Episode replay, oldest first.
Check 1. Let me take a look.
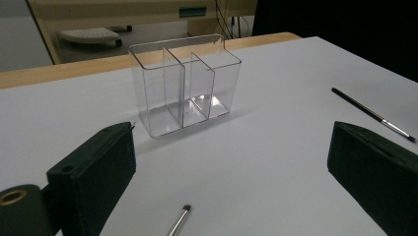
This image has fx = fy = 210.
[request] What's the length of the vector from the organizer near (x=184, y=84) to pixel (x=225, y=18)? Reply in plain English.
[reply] I get 164.9 cm.
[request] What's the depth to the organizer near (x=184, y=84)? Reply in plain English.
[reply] The camera is 24.0 cm from the organizer near (x=184, y=84).
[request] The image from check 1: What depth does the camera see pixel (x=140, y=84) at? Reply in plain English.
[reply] It's about 23.6 cm away.
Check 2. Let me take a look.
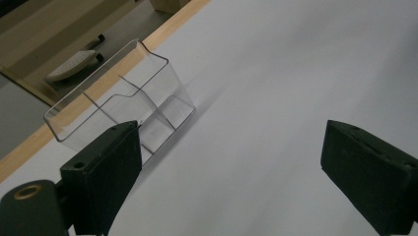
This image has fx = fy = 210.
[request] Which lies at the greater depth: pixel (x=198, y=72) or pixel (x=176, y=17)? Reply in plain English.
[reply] It would be pixel (x=176, y=17).
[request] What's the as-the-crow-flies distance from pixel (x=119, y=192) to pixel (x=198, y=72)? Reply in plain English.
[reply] About 27.9 cm.
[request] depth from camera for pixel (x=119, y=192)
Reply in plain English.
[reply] Its depth is about 7.8 cm.
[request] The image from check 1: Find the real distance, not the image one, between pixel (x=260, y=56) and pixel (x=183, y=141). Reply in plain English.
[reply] 32.1 cm or so.
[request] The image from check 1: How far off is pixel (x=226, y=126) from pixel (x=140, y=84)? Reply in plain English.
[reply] They're about 13.2 cm apart.
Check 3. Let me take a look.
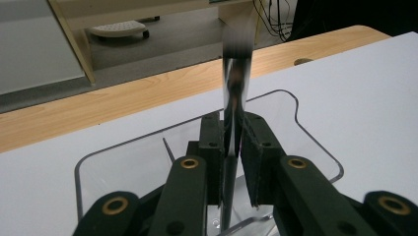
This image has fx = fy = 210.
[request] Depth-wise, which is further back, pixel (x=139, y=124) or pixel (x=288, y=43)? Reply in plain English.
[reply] Pixel (x=288, y=43) is the more distant one.
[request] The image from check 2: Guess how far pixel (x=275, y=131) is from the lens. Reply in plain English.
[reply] It's 23.8 cm away.
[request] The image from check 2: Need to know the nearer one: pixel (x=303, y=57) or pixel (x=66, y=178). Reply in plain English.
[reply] Should be pixel (x=66, y=178).
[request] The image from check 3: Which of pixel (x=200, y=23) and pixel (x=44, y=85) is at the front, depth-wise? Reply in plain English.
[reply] Pixel (x=44, y=85), I think.
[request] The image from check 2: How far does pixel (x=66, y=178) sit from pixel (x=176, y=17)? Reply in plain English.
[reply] Approximately 52.2 cm.
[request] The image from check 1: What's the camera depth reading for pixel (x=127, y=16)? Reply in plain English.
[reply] Approximately 132.2 cm.
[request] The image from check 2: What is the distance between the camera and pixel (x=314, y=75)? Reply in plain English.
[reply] I'd estimate 26.6 cm.
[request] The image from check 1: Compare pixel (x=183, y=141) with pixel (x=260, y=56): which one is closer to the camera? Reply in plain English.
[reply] It looks like pixel (x=183, y=141) is nearer.
